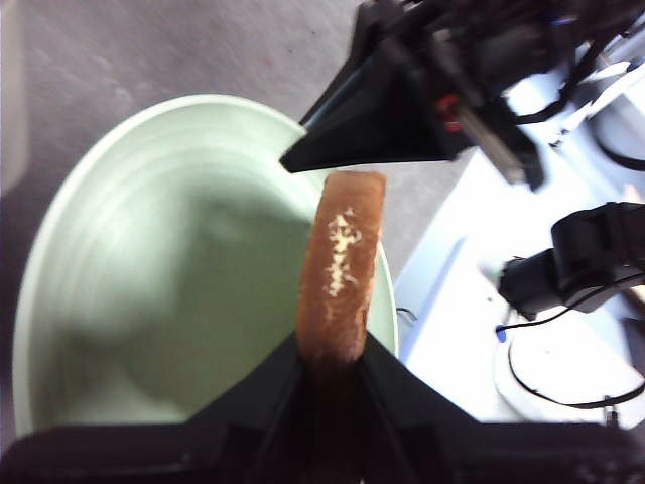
(1) Is the bread at pixel [343, 262] more than 6.2 cm from where the picture was taken? Return a boolean.
Solution: true
(2) How far is the plate at pixel [151, 282] from me, looking through this camera? Tell me briefly.
Solution: Depth: 18.8 cm.
(3) Quick one: depth of point [109, 237]? Tell me briefly.
Solution: 16.5 cm, roughly.
